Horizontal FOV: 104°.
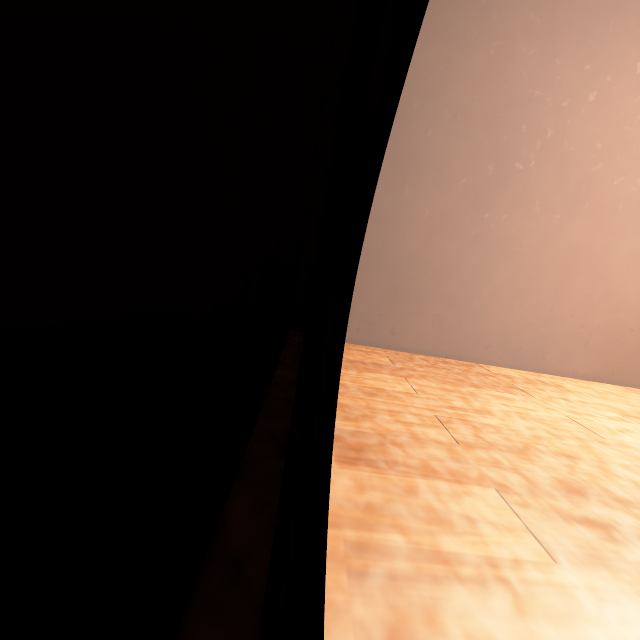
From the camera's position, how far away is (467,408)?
838mm

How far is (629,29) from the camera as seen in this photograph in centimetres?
110.2

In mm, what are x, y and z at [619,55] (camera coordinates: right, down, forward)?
(1359, -1200, 1121)

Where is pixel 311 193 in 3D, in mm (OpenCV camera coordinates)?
(-44, -658, 1285)

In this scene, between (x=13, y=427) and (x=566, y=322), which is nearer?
(x=13, y=427)

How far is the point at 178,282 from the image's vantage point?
14.4 centimetres

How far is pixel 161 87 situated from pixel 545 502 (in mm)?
793

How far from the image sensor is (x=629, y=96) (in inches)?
45.50

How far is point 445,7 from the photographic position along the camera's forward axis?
107.0cm

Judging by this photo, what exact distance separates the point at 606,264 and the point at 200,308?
6.542 feet

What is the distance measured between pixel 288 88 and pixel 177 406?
0.433m

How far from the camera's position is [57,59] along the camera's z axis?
0.066 metres

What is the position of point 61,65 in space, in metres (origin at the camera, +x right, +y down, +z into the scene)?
(-0.070, -0.069, 0.067)

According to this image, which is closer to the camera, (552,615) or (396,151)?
(552,615)

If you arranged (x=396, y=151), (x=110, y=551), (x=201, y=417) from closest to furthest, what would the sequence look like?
1. (x=110, y=551)
2. (x=201, y=417)
3. (x=396, y=151)

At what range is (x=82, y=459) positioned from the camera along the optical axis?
0.096 metres

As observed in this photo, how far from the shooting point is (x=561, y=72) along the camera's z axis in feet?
3.706

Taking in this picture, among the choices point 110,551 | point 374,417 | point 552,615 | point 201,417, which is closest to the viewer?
point 110,551

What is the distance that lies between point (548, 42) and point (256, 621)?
208.2cm

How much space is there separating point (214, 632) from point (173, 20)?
1.544ft

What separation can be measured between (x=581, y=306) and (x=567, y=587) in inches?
61.30

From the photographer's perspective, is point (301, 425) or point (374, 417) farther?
point (374, 417)

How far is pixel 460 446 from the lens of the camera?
0.624 metres
